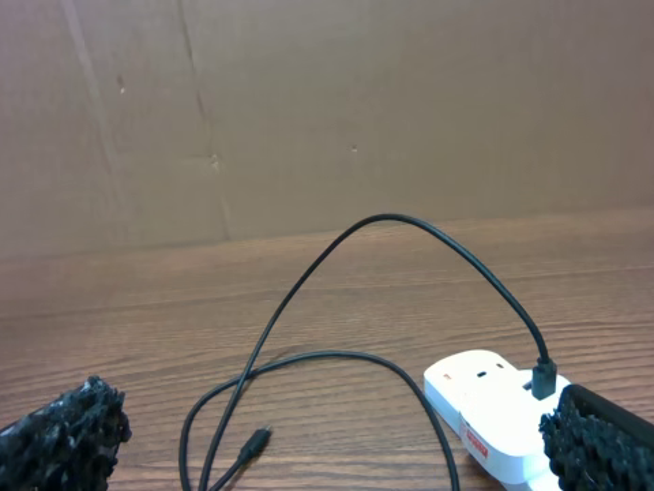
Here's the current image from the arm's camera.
- viewer distance to the point at <380, 122> (inches): 22.8
- viewer distance to the point at <440, 195> (inches): 24.3
- viewer distance to the point at <279, 117> (inches): 23.0
- viewer distance to the point at <205, 139> (inches): 23.7
- viewer distance to the point at <401, 248> (inches): 22.2
- viewer distance to the point at <590, 398> (inches): 3.2
- measured depth of the point at <51, 295> (inches): 22.2
